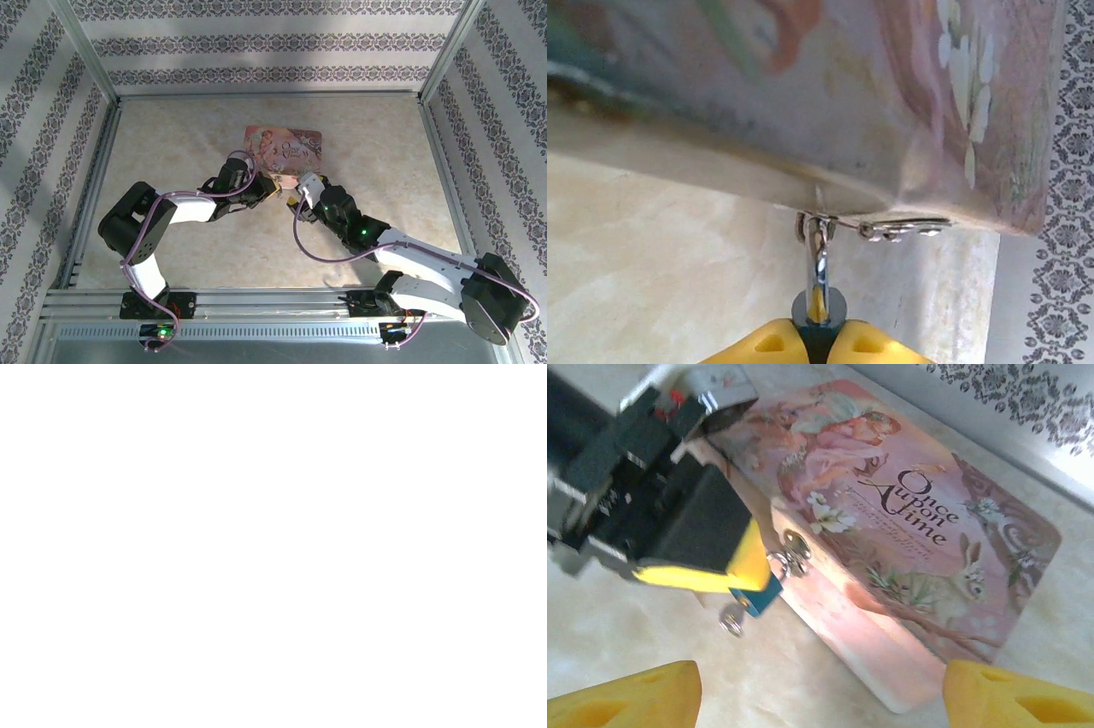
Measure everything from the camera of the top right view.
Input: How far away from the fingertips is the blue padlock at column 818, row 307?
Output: 10 mm.
